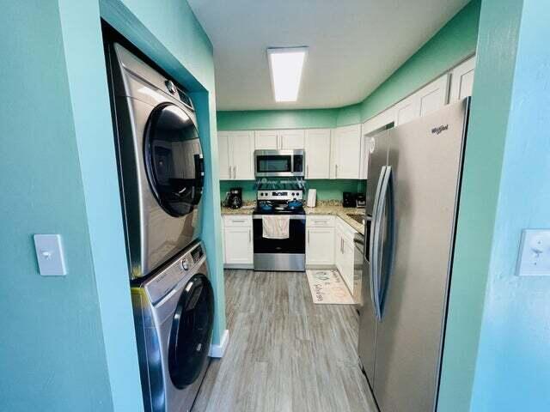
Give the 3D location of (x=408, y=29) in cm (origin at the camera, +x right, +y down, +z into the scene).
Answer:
(91, -121, 151)

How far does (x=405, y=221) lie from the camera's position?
103cm

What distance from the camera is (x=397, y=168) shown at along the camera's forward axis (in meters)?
1.11

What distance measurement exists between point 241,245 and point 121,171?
260cm

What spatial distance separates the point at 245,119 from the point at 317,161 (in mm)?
1333

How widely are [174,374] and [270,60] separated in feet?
7.37

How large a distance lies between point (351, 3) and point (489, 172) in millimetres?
1277

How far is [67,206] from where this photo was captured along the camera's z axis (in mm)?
573

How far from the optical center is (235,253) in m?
3.37

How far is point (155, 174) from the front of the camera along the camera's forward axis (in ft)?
3.09

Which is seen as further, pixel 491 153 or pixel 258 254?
pixel 258 254

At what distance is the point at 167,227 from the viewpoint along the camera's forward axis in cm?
106

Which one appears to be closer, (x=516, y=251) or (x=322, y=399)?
(x=516, y=251)

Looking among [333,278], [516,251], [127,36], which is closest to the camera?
[516,251]

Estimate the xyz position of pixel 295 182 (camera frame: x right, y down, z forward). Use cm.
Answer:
(35, -41, 378)

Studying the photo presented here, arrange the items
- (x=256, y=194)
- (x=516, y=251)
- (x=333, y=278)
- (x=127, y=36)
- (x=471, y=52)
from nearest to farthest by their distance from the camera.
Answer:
1. (x=516, y=251)
2. (x=127, y=36)
3. (x=471, y=52)
4. (x=333, y=278)
5. (x=256, y=194)

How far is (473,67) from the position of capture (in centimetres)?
126

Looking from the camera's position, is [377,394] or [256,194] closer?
[377,394]

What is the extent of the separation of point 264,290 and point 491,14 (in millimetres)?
2830

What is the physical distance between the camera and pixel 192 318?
1259 millimetres

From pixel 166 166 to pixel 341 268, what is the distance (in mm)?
2661

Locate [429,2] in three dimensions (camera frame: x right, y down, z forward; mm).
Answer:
(891, -1179, 1271)

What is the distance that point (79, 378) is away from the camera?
25.8 inches
